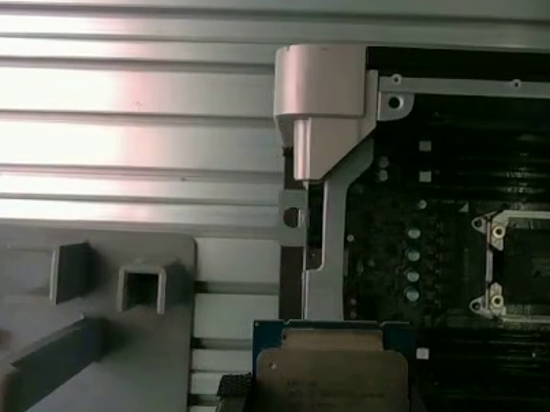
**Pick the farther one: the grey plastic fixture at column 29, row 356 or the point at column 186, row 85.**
The point at column 186, row 85 is deeper.

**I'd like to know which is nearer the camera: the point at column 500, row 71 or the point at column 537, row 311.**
The point at column 500, row 71 is nearer.

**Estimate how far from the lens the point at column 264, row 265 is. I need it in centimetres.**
Around 39.1 centimetres.

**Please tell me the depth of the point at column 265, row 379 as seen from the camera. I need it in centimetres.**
Maybe 15.3 centimetres.

